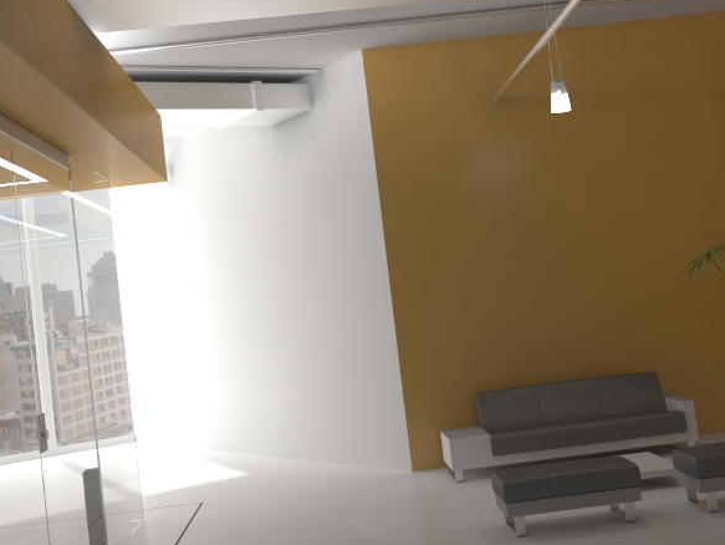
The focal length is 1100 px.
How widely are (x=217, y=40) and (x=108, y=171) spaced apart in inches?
65.2

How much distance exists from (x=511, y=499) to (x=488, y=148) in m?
4.81

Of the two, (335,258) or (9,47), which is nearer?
(9,47)

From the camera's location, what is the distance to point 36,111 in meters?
7.17

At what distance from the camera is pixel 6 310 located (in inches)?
268

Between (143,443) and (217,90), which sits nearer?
(217,90)

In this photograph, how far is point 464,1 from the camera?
33.8 ft

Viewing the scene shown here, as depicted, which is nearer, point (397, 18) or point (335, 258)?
point (397, 18)

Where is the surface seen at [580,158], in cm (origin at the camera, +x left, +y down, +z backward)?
(-233, -122, -1179)

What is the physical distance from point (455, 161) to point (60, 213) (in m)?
4.67

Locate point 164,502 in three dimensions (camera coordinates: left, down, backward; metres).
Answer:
(2.06, 2.38, -11.58)

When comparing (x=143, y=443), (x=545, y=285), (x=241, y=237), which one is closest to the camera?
(x=545, y=285)

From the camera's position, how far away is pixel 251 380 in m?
14.6

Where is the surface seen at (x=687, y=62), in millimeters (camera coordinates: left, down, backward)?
(-3520, -2273, -11868)

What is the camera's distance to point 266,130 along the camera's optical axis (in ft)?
44.9

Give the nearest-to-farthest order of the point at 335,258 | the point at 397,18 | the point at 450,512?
the point at 450,512 < the point at 397,18 < the point at 335,258

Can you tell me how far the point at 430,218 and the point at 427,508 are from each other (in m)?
3.40

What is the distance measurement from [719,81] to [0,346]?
839cm

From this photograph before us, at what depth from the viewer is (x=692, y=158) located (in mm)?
11832

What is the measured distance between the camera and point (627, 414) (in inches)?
440

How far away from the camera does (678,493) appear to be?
8865 mm

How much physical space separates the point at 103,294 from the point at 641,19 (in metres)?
6.40

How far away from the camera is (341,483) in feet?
37.4
